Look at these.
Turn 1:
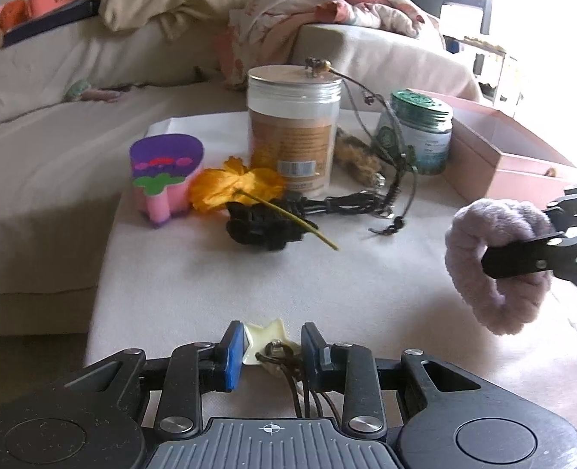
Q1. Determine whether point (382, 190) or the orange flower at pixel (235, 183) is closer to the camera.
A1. the orange flower at pixel (235, 183)

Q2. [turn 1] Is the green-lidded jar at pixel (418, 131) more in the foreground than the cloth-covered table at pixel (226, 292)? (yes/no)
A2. no

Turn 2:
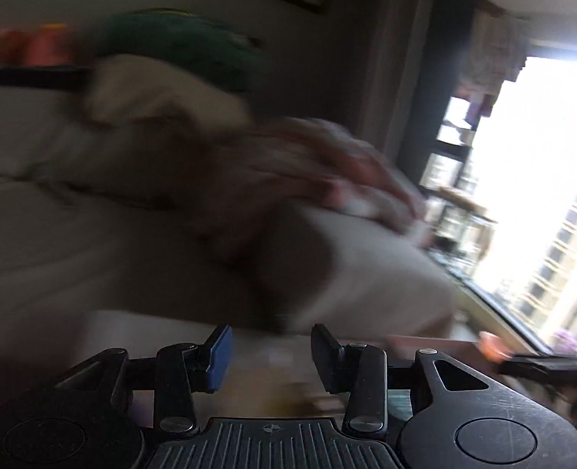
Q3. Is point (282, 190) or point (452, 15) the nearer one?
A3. point (282, 190)

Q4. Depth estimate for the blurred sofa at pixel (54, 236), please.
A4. 50.7 cm

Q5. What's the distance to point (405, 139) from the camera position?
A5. 94.7 cm

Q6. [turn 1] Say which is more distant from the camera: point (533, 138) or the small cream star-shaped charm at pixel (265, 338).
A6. point (533, 138)

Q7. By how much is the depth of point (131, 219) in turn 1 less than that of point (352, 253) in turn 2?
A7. 17.1 cm

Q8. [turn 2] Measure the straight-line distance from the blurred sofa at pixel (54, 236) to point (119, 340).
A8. 36.8 cm

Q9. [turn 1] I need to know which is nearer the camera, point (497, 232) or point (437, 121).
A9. point (497, 232)

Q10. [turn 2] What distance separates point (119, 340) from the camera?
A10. 29.2 cm

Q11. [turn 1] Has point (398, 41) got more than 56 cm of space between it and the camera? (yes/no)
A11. no

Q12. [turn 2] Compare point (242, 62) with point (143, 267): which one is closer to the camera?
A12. point (143, 267)

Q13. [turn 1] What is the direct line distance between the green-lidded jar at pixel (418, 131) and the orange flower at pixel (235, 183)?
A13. 17.8 cm

